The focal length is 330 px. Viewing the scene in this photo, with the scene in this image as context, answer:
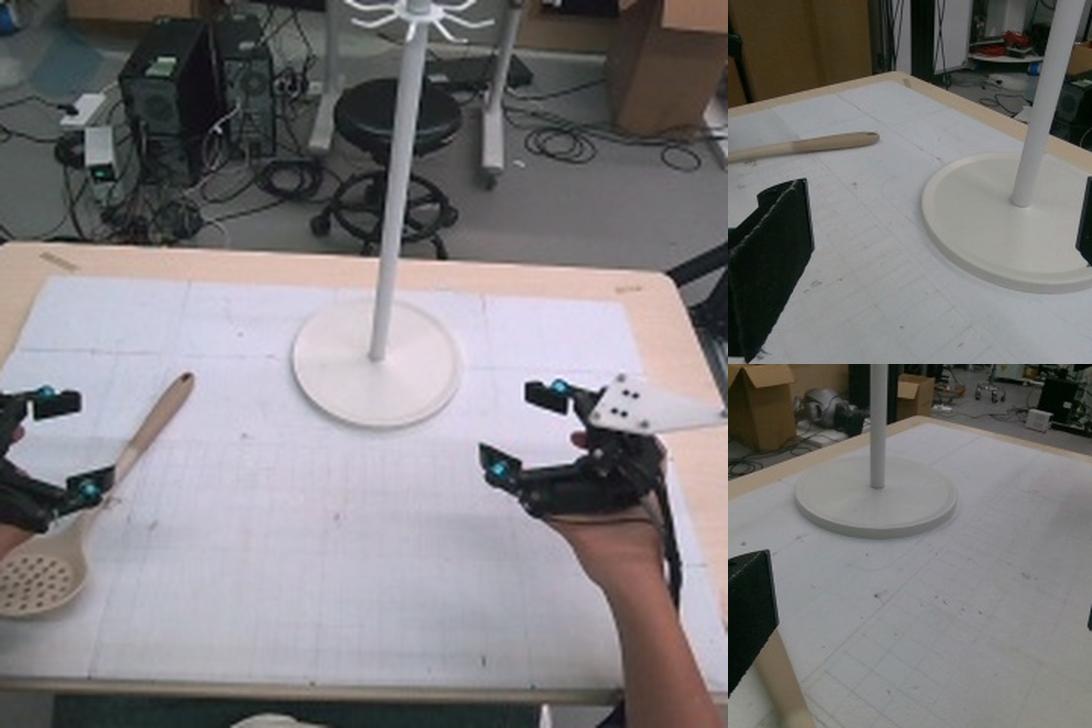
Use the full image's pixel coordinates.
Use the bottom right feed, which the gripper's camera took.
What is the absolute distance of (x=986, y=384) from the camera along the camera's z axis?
12.901 ft

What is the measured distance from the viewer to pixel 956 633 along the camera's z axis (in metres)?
0.26

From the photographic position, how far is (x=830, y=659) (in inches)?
9.09

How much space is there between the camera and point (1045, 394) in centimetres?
311.1

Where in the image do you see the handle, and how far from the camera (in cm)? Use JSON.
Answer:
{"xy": [780, 683], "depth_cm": 21.0}

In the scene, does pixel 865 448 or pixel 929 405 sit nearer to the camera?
pixel 865 448

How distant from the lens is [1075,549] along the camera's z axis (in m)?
0.36

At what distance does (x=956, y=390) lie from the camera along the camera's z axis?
3.66 metres

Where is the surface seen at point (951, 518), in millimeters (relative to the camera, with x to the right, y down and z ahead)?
(50, -34, 400)

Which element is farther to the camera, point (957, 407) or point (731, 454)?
point (957, 407)

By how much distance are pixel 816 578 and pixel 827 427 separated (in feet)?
8.06

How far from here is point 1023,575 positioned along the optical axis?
32.2 cm

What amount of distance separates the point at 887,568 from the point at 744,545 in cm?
14.8

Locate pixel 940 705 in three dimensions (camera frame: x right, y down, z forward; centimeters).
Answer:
(2.0, 10.2, 21.0)

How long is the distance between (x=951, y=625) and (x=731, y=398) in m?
2.37

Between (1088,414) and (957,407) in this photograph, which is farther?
(957,407)

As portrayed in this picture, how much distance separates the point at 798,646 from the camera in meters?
0.24

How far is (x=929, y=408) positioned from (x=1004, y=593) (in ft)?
9.12
